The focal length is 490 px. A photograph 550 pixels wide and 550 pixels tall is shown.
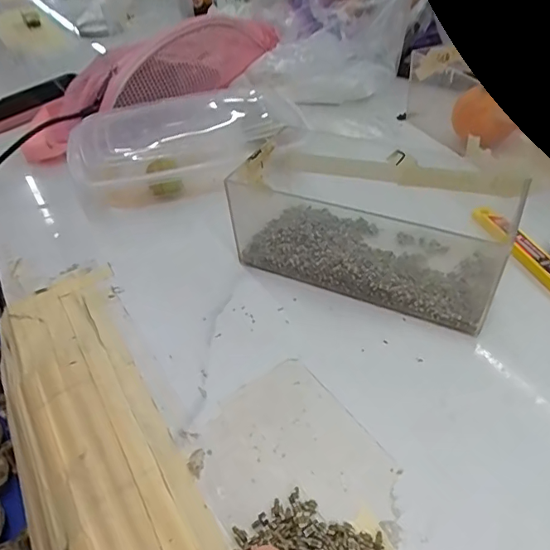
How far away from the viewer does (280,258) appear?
346mm

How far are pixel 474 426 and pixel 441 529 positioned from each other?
0.195 feet

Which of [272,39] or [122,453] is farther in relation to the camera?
[272,39]

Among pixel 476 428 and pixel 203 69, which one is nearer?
pixel 476 428

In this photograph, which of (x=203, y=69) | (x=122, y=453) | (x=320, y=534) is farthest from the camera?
(x=203, y=69)

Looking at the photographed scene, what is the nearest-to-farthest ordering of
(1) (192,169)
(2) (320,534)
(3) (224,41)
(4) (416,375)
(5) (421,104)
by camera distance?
(2) (320,534) → (4) (416,375) → (1) (192,169) → (5) (421,104) → (3) (224,41)

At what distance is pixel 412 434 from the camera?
0.837 ft

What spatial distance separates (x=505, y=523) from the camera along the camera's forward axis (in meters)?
0.218

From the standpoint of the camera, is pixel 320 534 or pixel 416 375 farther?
pixel 416 375

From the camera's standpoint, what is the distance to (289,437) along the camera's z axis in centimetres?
25.7

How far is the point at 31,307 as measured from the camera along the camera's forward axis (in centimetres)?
33.9

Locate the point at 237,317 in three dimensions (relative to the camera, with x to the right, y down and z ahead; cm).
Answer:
(-2.5, 2.8, 32.4)

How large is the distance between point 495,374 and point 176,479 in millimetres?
185

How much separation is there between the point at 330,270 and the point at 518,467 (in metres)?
0.155

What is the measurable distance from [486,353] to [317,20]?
16.33 inches

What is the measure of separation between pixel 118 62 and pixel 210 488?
1.390 ft

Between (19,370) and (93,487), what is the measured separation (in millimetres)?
111

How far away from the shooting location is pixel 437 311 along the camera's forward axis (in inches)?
12.00

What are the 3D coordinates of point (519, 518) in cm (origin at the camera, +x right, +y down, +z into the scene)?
(11.1, 11.0, 21.9)

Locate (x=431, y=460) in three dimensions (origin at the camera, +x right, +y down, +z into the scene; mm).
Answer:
(78, 93, 243)

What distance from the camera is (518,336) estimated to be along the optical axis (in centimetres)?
29.7

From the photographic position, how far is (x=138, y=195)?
0.422m

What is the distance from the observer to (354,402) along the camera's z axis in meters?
0.271
